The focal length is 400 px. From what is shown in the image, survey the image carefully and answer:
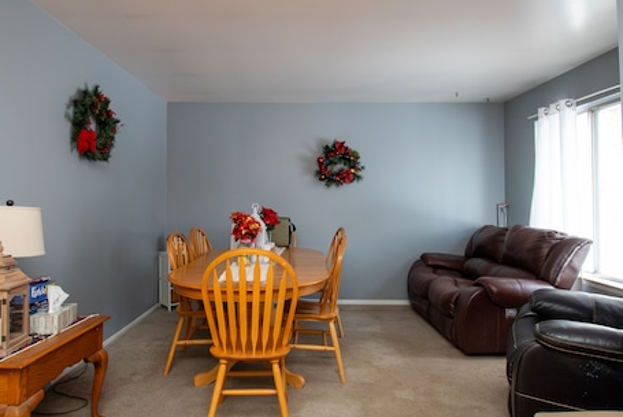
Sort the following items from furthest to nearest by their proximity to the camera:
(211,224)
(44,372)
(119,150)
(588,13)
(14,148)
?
1. (211,224)
2. (119,150)
3. (588,13)
4. (14,148)
5. (44,372)

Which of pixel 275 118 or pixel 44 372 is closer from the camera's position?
pixel 44 372

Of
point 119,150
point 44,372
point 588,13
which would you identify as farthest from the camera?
point 119,150

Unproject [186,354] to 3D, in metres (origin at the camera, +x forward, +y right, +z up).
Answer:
(3.09, -0.99, -1.16)

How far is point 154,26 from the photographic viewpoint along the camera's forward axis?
273 centimetres

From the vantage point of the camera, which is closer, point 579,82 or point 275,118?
point 579,82

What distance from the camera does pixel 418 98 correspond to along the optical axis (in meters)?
4.69

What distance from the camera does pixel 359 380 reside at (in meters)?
2.64

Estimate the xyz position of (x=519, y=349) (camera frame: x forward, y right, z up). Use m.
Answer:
(1.89, 0.97, -0.66)

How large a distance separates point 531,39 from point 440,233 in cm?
239

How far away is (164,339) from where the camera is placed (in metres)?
3.43

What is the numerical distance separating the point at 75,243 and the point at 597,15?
3.82m

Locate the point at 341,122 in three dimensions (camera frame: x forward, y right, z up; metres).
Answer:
(4.83, 0.35, 1.02)

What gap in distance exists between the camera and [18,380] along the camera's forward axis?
4.66 feet

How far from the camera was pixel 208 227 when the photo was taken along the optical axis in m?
4.77

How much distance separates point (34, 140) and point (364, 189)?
3.39 metres

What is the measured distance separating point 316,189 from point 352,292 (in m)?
1.32

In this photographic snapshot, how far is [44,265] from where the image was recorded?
7.90ft

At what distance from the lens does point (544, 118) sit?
12.8 ft

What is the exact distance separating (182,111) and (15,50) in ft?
8.58

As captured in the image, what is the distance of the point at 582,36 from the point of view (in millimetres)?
3006

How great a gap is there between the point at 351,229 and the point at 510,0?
9.40ft

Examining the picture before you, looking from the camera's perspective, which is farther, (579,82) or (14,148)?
(579,82)
